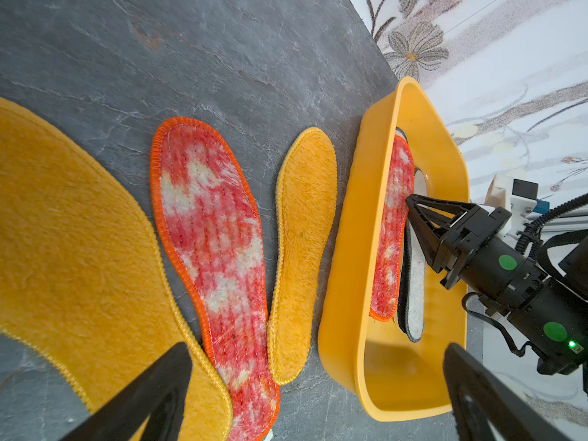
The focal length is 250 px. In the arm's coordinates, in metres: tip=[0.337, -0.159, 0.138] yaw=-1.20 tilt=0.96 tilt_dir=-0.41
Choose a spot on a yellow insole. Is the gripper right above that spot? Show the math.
Yellow insole: pixel (64, 283)
Where the gripper would land: (206, 312)
Offset right in the image ≈ -0.073 m
Offset up in the image ≈ 0.024 m
Image right, in the arm's axes = (cos(yaw), sin(yaw)) = (cos(-1.20), sin(-1.20)) = (0.362, -0.932)
Image up, in the arm's axes = (-sin(yaw), cos(yaw)) = (0.932, 0.362)
Move = offset right * image right + offset up * image up = -0.073 * (0.362, -0.932) + 0.024 * (0.932, 0.362) = (-0.004, 0.077) m
Target = tip + move = (0.337, -0.159) + (-0.004, 0.077) = (0.333, -0.082) m
Length of the move = sqrt((-0.004)^2 + 0.077^2) = 0.077 m
Lined up (within 0.02 m)? 0.077 >= 0.02, so no
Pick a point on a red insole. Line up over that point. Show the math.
Red insole: pixel (207, 218)
Where the gripper would land: (206, 312)
Offset right in the image ≈ -0.003 m
Offset up in the image ≈ 0.064 m
Image right, in the arm's axes = (cos(yaw), sin(yaw)) = (cos(-1.20), sin(-1.20)) = (0.362, -0.932)
Image up, in the arm's axes = (-sin(yaw), cos(yaw)) = (0.932, 0.362)
Move = offset right * image right + offset up * image up = -0.003 * (0.362, -0.932) + 0.064 * (0.932, 0.362) = (0.059, 0.026) m
Target = tip + move = (0.337, -0.159) + (0.059, 0.026) = (0.396, -0.133) m
Length of the move = sqrt(0.059^2 + 0.026^2) = 0.064 m
Lined up before the move (within 0.02 m)? 0.064 >= 0.02, so no
